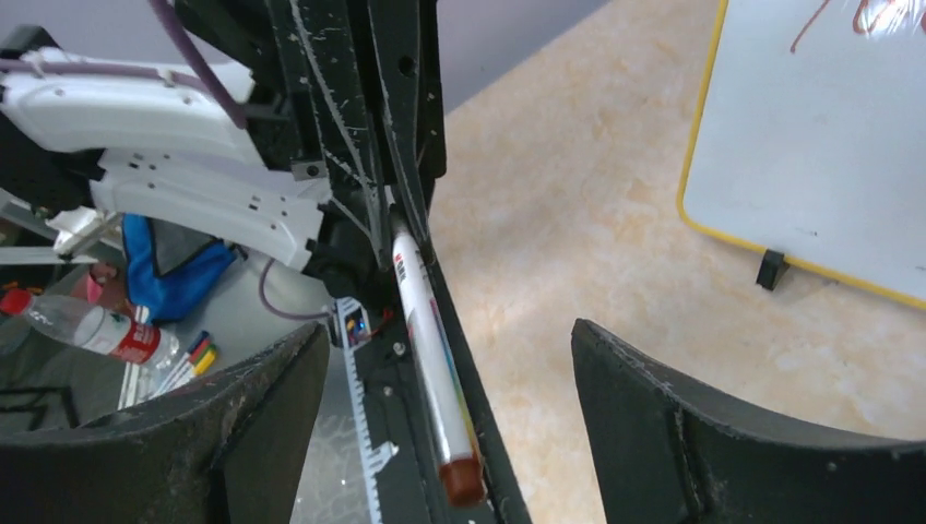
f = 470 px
The distance from the camera to the marker seen at (451,423) is eleven centimetres.
